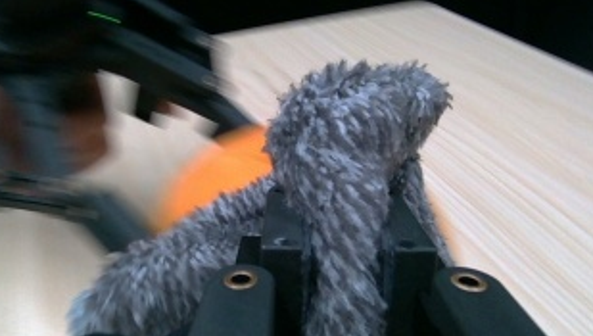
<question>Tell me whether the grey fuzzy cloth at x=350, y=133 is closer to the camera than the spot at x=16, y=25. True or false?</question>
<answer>True</answer>
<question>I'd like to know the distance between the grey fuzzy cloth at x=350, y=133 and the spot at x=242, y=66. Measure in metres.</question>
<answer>0.404</answer>
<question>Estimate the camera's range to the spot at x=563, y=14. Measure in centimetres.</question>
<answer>137.3</answer>
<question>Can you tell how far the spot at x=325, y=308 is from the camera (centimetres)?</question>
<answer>7.4</answer>
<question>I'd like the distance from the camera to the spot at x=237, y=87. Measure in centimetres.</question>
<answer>42.8</answer>
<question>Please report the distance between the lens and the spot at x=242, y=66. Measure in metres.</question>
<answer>0.468</answer>
